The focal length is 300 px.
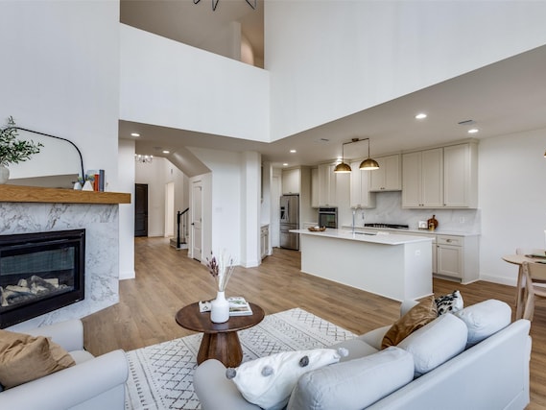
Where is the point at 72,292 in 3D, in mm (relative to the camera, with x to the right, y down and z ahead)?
(-2364, 1031, 3538)

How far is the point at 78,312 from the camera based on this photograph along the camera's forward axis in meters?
3.69

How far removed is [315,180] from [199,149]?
393cm

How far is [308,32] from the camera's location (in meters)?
4.66

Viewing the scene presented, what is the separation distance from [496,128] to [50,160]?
6.31 m

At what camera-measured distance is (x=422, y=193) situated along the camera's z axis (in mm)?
6056

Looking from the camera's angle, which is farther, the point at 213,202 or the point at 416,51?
the point at 213,202

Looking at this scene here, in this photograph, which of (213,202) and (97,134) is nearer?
(97,134)

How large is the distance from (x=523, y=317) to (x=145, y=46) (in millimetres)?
6077

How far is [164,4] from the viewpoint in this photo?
6145mm

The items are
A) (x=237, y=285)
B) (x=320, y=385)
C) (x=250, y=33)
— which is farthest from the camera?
(x=250, y=33)

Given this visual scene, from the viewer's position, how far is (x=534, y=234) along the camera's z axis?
15.9 ft

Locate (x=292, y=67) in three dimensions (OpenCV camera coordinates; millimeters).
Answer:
(327, -2315, 5029)

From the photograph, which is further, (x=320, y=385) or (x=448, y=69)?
(x=448, y=69)

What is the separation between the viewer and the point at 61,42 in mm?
3647

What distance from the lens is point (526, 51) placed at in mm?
2358

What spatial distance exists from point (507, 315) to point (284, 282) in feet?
12.2

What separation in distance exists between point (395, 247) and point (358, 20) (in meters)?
3.07

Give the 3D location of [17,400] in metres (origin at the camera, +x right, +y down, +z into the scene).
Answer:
(-1.03, 0.79, 1.21)

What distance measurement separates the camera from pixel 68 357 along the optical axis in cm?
154

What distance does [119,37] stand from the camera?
13.7ft

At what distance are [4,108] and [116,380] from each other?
3.27 metres

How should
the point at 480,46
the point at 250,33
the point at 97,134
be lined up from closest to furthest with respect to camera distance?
the point at 480,46, the point at 97,134, the point at 250,33
